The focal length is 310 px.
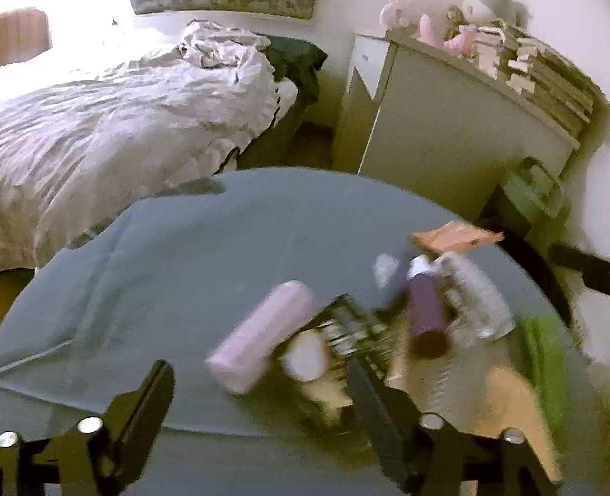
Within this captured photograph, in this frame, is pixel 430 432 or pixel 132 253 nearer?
pixel 430 432

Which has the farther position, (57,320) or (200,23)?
(200,23)

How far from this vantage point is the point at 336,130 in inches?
61.99

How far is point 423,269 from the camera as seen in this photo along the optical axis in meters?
0.225

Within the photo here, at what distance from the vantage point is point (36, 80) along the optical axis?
0.918m

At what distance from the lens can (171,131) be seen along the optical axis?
44.9 centimetres

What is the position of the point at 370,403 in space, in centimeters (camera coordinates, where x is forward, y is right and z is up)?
(8.7, 2.2, -4.8)

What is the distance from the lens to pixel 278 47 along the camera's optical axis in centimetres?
128.1

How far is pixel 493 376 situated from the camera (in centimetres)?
19.5

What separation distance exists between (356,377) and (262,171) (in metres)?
0.247

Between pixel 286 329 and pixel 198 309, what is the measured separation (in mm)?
60

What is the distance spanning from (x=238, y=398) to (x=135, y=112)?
53.7 cm

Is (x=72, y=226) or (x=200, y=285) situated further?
(x=72, y=226)

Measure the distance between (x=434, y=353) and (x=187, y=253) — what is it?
17.7 centimetres

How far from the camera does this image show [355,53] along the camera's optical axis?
130.1cm

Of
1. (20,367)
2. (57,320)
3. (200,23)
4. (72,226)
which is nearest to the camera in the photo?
(20,367)

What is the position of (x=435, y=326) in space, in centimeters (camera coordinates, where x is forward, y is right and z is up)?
(16.5, 7.8, -4.3)

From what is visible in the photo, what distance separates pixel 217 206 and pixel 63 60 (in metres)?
1.997

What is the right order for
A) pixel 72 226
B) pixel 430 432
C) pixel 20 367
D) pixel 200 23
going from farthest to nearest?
pixel 200 23 > pixel 72 226 > pixel 20 367 > pixel 430 432

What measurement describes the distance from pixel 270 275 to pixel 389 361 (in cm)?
9.9

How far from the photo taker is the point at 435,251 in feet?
0.827

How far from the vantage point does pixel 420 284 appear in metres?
0.209

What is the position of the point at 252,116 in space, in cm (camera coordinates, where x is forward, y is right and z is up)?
(73.8, -12.5, 34.3)
